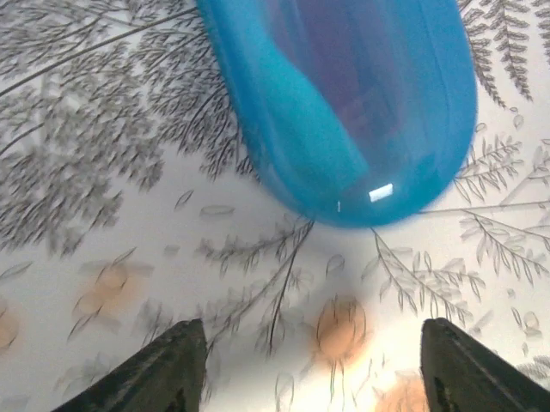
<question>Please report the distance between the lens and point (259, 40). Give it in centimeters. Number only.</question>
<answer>7.4</answer>
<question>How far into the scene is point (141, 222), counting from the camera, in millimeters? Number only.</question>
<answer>105</answer>
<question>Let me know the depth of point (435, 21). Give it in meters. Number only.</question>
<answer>0.082</answer>
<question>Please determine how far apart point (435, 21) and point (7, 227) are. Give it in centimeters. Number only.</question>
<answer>11.6</answer>
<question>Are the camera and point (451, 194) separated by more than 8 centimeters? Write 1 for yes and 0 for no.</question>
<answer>1</answer>
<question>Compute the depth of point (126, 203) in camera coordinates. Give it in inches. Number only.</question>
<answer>4.1</answer>
